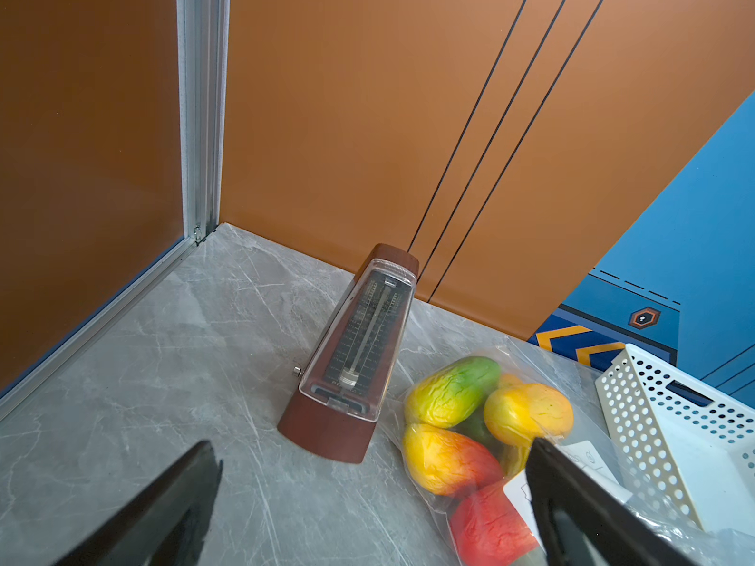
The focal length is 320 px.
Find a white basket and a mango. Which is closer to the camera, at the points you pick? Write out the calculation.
White basket: pixel (718, 455), depth: about 51.5 cm
Mango: pixel (445, 398), depth: about 33.7 cm
Depths: 33.7 < 51.5
Closer to the camera: mango
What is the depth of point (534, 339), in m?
0.60
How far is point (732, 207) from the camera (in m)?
0.43
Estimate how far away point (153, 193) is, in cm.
41.3
